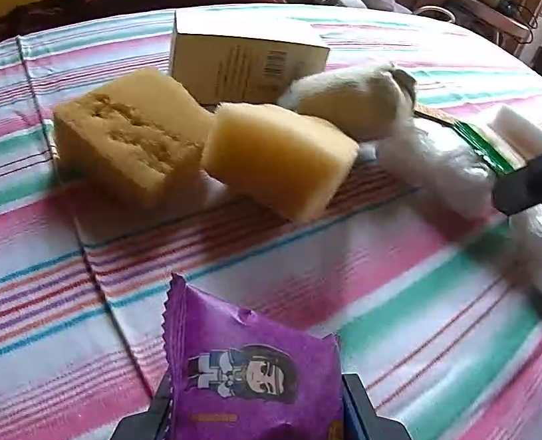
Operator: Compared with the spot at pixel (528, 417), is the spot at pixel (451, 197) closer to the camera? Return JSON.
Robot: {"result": false}
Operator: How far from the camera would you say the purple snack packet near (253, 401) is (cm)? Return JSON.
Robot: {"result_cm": 8.6}
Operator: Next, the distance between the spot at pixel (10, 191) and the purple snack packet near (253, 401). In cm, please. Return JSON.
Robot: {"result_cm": 16.0}
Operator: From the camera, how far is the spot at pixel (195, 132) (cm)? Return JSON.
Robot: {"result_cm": 18.0}
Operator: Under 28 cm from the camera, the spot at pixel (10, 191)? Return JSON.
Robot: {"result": true}
